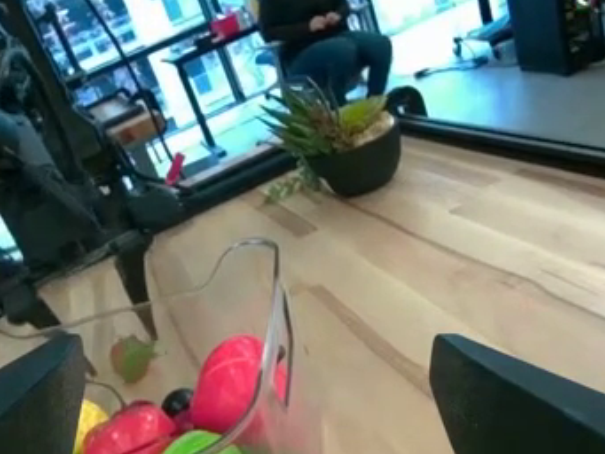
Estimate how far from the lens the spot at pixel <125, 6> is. 140.5 inches.
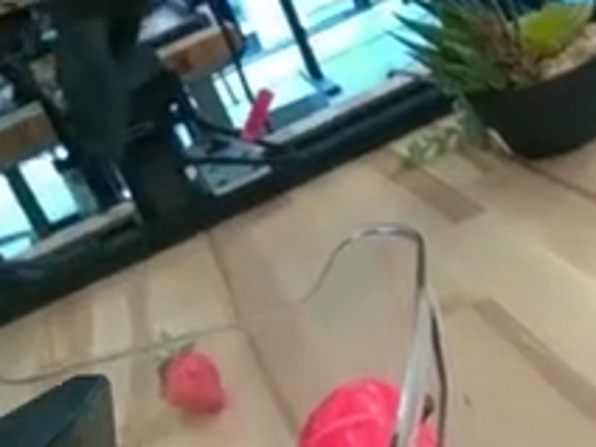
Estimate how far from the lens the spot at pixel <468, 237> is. 21.4 inches.
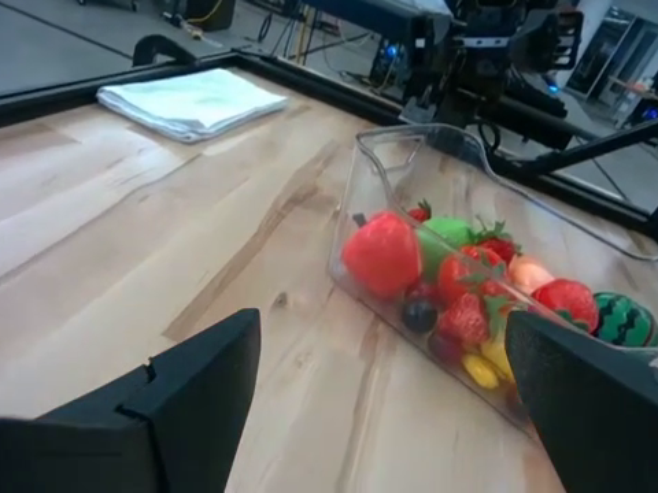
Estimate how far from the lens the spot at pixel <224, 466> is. 3.3 inches.
